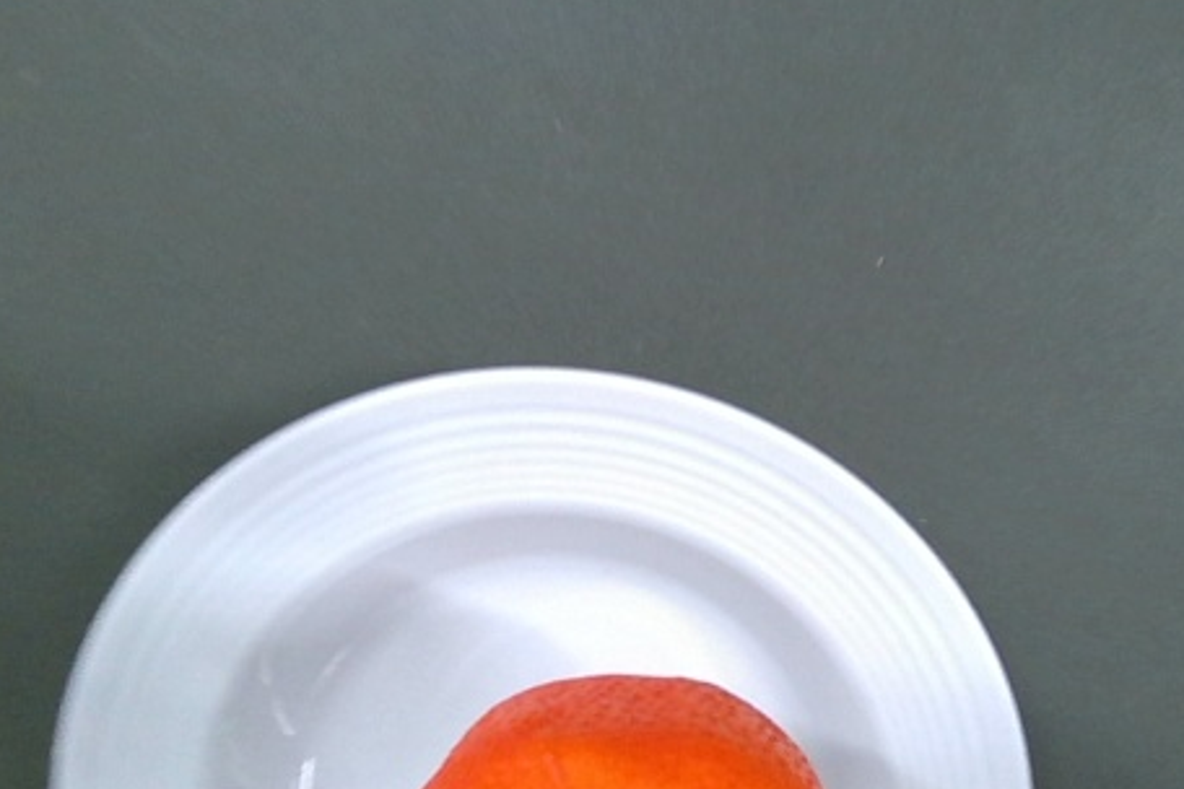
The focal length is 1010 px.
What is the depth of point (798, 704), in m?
0.24
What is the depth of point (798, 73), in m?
0.23
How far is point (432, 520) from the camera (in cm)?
22.5
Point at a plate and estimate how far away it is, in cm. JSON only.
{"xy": [450, 543], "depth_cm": 22.9}
